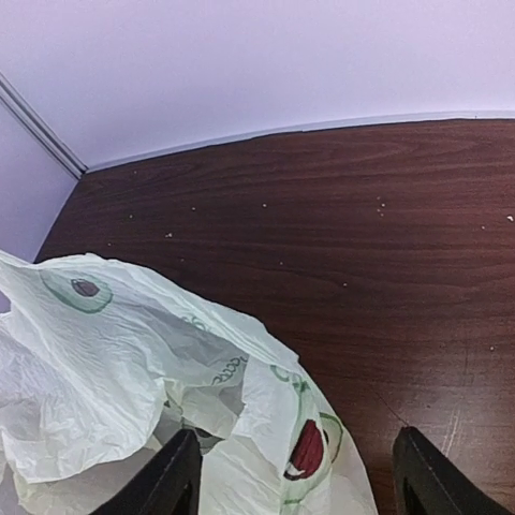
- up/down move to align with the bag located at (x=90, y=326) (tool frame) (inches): 1.6 down
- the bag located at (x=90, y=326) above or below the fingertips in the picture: above
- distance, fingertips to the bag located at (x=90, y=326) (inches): 7.0
